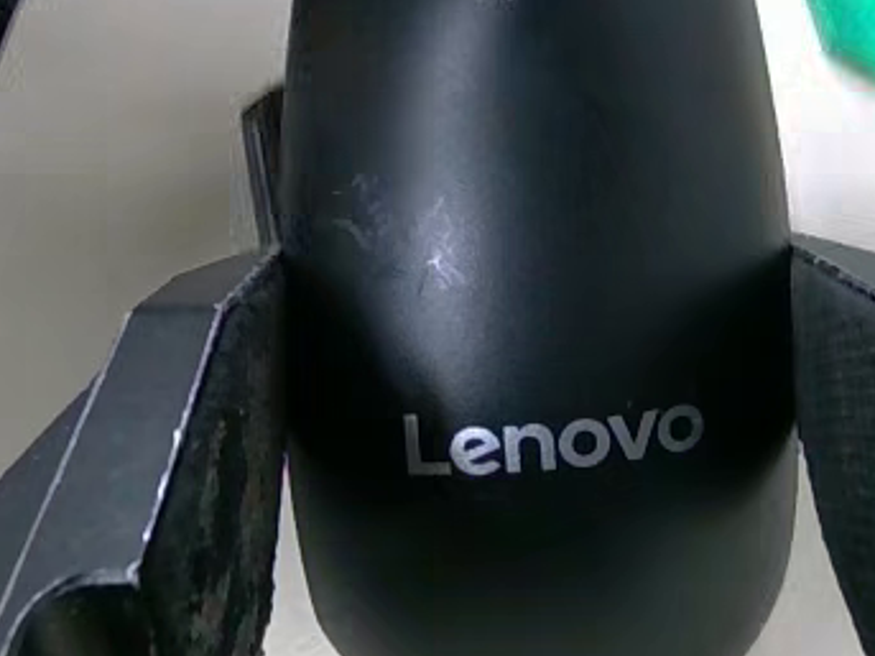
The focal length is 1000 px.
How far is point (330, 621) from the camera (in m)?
0.097
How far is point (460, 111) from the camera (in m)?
0.091
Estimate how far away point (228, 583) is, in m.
0.069
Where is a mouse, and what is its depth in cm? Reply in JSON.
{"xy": [531, 228], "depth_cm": 8.7}
